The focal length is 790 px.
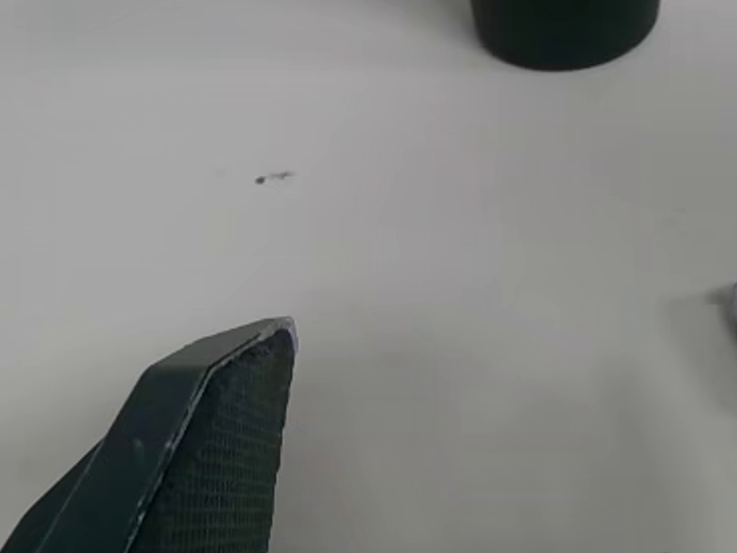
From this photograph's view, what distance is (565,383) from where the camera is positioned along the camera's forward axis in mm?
157

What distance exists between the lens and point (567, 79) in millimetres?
230

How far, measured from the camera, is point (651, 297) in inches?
6.61

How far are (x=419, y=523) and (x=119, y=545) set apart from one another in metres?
0.081

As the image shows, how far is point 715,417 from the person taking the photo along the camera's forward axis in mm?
145

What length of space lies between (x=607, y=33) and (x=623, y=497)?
148 millimetres

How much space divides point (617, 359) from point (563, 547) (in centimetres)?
4.6

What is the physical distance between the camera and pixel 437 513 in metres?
0.136

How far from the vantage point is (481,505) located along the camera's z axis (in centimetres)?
13.8

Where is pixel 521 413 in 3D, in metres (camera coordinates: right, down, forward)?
(0.030, 0.027, 0.153)

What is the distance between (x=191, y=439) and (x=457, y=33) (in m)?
0.210

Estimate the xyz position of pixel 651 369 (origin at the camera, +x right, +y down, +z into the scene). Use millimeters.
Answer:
(58, 19, 156)

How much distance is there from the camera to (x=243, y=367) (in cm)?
8.6

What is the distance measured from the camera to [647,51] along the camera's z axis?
9.11 inches

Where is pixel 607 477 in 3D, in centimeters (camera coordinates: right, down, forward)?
(4.3, 3.7, 14.0)

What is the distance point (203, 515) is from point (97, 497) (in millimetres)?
10

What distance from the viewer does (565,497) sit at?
0.451 ft
